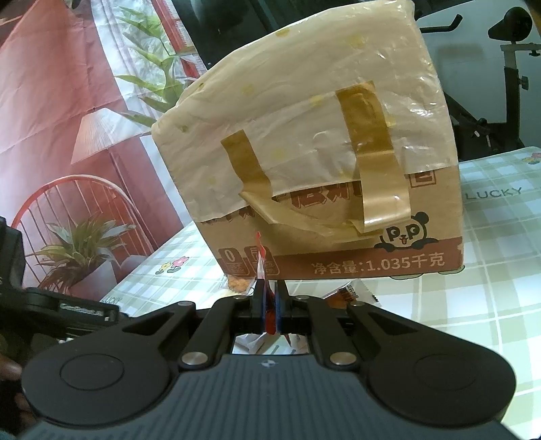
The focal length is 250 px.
- Distance of the spot at pixel (x=178, y=203) from camera < 100 cm? (yes/no)
= yes
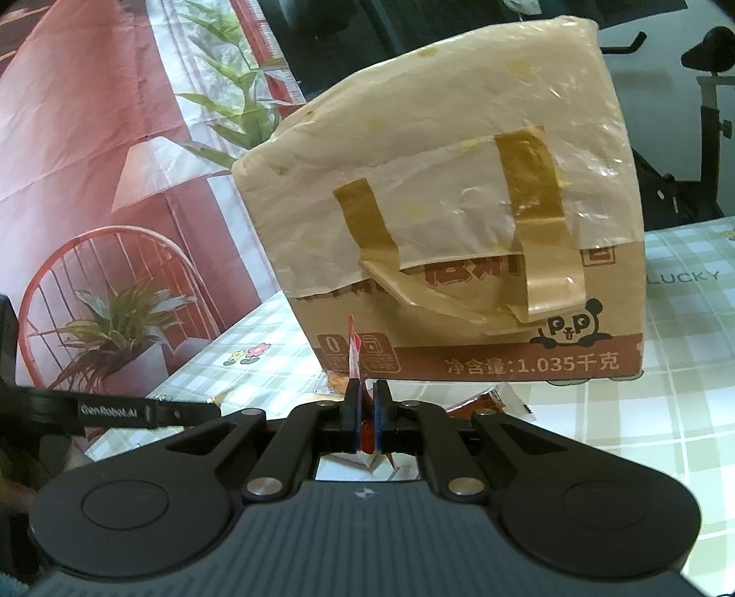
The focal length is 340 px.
- Distance of the spot at pixel (x=443, y=175) from camera < 7.9 cm? (yes/no)
= no
